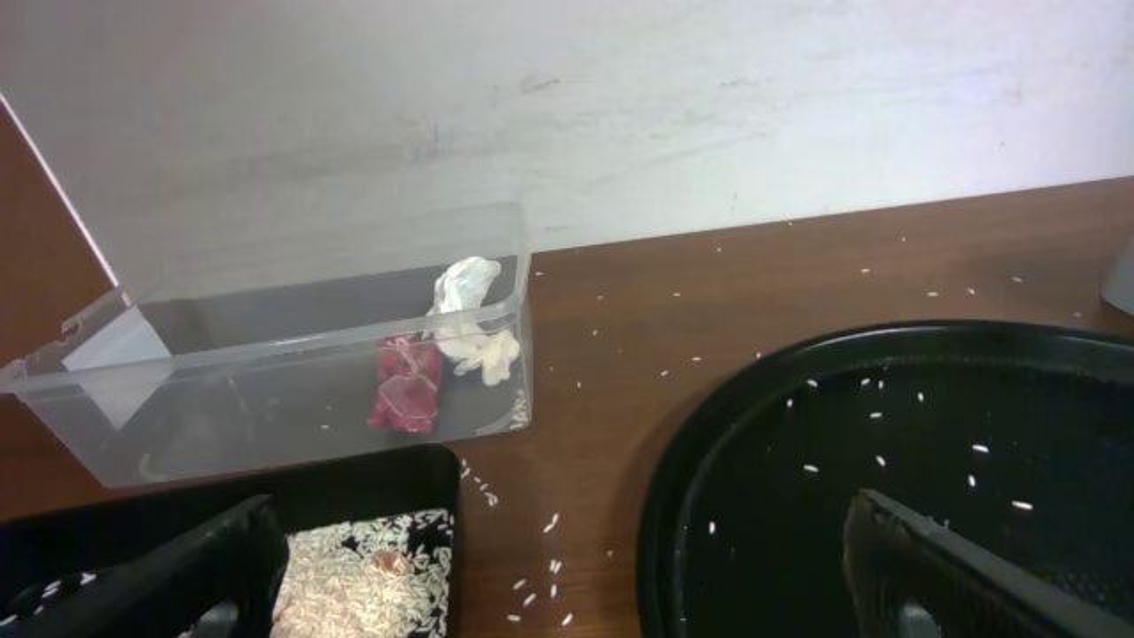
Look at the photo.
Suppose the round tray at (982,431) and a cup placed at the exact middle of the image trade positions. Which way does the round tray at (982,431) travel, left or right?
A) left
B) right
A
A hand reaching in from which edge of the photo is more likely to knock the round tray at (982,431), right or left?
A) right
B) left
A
